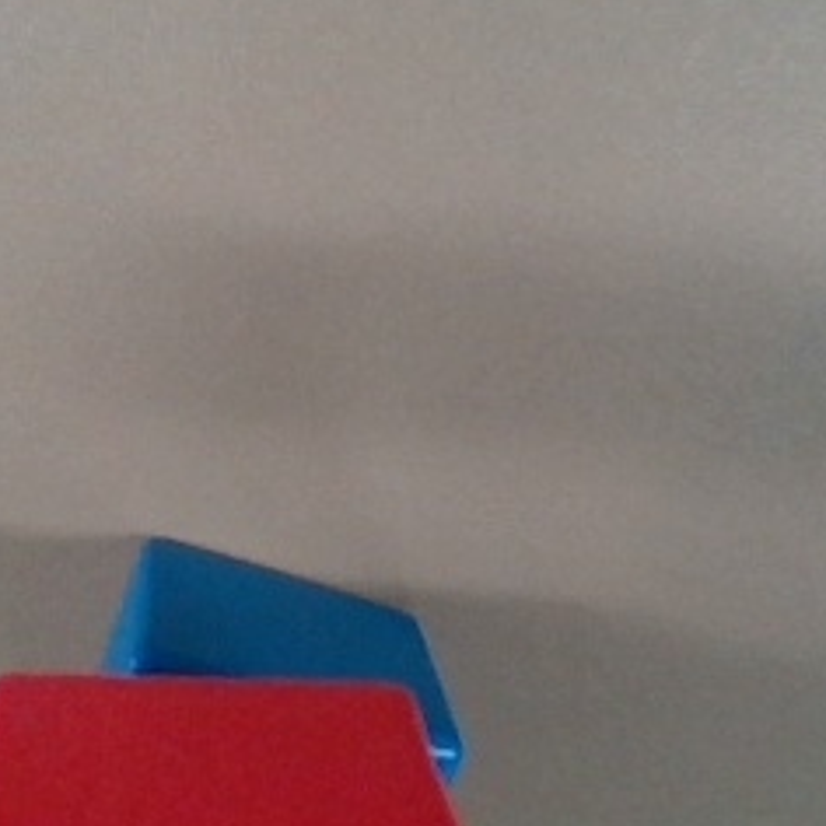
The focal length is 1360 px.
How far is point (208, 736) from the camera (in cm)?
14.1
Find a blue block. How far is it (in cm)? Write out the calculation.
Location: (201, 614)
Endpoints: (123, 598), (447, 701)
Span in the image = √((447 - 123)² + (701 - 598)²) = 340 px
Actual span ≈ 5.2 cm
Distance from the camera = focal length × actual span / span in the image = 1360 × 5.2 / 340 = 20.8 cm
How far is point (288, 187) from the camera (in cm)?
21.1
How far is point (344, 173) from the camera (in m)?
0.210
